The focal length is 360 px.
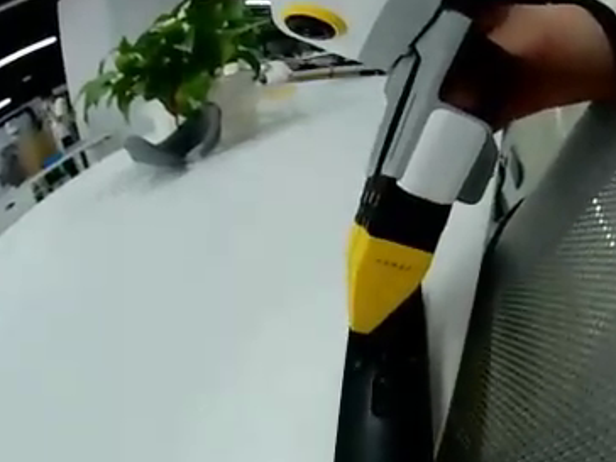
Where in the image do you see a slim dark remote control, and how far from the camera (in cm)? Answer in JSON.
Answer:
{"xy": [378, 422], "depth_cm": 10.4}

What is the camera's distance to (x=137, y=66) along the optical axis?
0.577 metres

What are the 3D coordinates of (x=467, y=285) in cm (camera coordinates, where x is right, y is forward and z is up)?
(9.3, 19.2, -3.0)

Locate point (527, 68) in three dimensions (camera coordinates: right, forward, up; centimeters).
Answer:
(8.3, 11.7, 7.3)

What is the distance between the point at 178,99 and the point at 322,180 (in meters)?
0.394

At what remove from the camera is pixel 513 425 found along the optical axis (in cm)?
10.7

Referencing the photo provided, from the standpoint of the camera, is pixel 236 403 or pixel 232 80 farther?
pixel 232 80

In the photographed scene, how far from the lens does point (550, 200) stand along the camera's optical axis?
0.164 m

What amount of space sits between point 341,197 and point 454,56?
235 millimetres

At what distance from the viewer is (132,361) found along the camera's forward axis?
0.650ft

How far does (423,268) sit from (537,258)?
0.075 meters

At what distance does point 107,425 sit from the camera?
158 millimetres

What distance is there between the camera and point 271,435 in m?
0.138

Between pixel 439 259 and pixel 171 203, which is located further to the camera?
pixel 171 203

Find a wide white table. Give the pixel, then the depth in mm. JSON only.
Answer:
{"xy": [115, 337], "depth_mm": 223}

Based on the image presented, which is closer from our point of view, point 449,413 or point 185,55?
point 449,413

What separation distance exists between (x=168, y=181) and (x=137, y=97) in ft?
0.857

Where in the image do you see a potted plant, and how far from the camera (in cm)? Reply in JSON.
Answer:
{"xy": [175, 58], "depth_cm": 55.0}

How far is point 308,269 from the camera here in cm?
24.0

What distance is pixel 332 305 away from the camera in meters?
0.205
